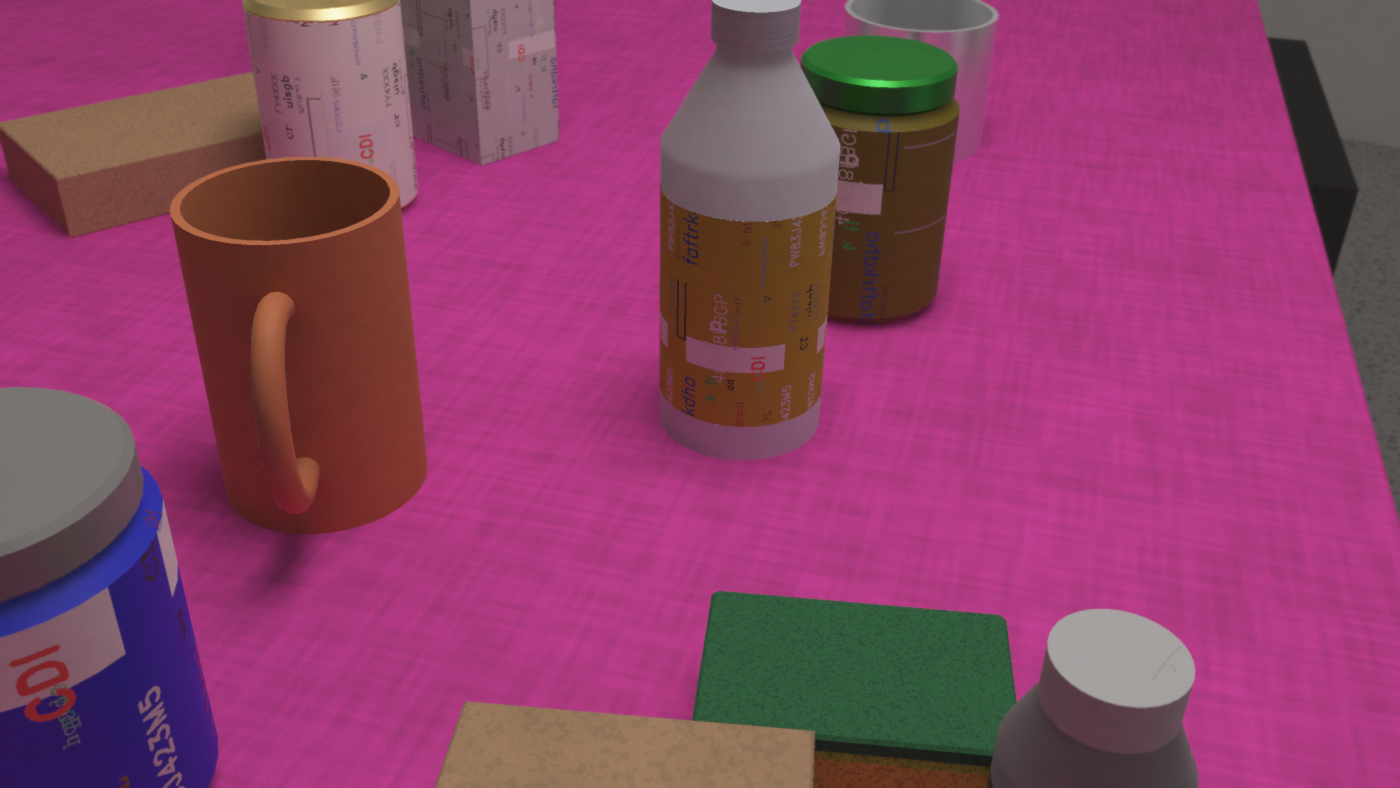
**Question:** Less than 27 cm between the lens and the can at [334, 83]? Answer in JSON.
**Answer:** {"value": false}

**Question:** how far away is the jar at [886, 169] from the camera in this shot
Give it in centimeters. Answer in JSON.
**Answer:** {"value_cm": 56.2}

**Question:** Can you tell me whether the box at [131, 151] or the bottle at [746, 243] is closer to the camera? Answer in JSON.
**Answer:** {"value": "bottle"}

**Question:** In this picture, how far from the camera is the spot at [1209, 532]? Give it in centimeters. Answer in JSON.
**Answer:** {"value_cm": 47.9}

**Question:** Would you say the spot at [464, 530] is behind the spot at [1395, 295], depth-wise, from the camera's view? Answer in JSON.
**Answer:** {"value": false}

